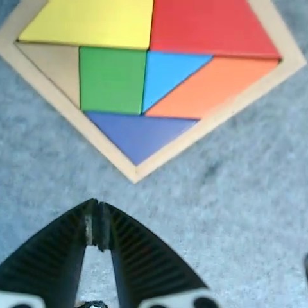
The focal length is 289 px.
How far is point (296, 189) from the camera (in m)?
0.199
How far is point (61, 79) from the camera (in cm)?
16.2
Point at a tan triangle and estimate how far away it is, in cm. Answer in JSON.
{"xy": [54, 61], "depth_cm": 15.8}
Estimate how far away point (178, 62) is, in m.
0.153
